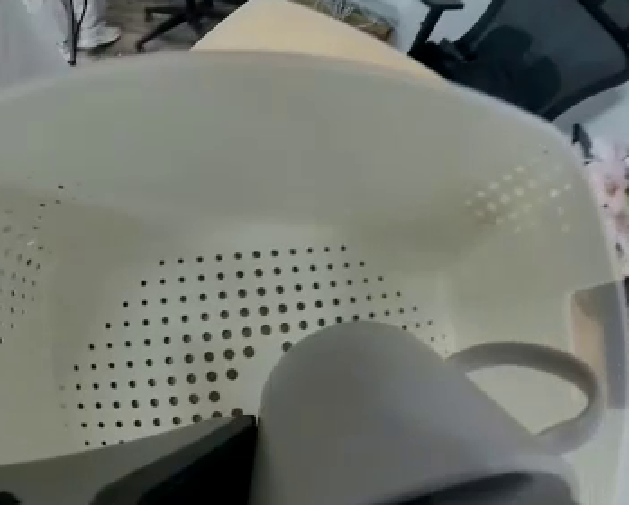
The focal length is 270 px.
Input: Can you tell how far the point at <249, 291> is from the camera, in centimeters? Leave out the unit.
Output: 18.1
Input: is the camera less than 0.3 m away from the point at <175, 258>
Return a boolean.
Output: true
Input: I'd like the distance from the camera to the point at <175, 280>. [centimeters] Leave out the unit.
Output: 16.8
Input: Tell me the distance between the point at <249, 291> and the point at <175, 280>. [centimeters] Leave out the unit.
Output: 5.2
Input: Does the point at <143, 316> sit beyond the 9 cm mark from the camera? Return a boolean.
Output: true
